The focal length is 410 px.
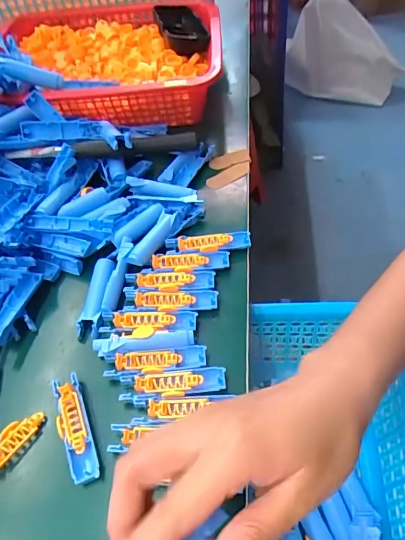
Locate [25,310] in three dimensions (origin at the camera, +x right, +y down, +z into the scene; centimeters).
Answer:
(-15.6, 3.6, 37.0)

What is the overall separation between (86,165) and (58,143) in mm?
39

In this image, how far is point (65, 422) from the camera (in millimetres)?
291

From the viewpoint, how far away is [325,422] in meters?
0.19

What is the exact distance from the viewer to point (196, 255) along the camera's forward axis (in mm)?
372

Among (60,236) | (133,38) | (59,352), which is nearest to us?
(59,352)

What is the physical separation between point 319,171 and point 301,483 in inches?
66.79

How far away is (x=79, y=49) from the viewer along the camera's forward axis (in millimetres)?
548

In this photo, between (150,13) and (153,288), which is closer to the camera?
(153,288)

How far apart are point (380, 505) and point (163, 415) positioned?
200mm

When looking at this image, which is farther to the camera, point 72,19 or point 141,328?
point 72,19

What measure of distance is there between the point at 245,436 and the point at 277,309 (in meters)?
0.21

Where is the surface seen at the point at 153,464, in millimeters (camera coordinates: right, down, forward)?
(-22, 86, 181)

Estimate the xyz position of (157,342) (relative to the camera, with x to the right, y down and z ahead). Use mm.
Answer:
(-35, 56, 320)

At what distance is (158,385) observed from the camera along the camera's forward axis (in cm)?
30.0

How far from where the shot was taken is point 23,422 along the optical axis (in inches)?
11.74

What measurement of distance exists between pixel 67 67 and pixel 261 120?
970mm

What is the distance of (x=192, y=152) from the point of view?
464 millimetres

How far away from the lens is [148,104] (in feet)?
1.55

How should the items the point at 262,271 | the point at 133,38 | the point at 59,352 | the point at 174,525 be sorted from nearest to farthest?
the point at 174,525, the point at 59,352, the point at 133,38, the point at 262,271

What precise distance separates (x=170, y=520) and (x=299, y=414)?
72mm

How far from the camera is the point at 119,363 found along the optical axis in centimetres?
31.2

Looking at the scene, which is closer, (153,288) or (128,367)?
(128,367)
